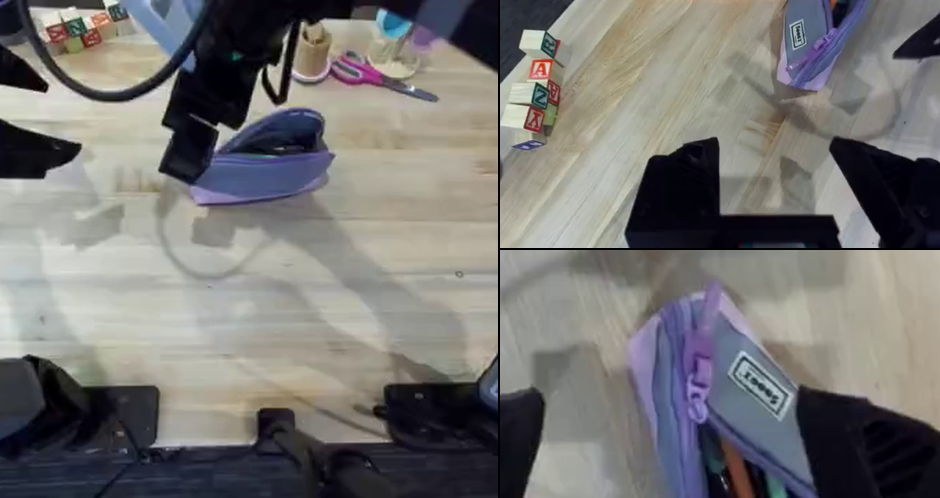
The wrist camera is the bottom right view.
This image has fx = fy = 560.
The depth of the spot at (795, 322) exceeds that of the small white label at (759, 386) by 2.0 inches.
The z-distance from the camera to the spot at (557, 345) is 13.4 inches.
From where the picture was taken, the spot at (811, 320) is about 14.1 inches away.
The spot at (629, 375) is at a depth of 13.7 inches.
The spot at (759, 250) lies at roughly 13.6 inches from the camera.
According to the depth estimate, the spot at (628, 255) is 13.2 inches from the camera.
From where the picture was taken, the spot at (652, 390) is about 12.4 inches away.
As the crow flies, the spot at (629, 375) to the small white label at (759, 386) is 3.5 inches.
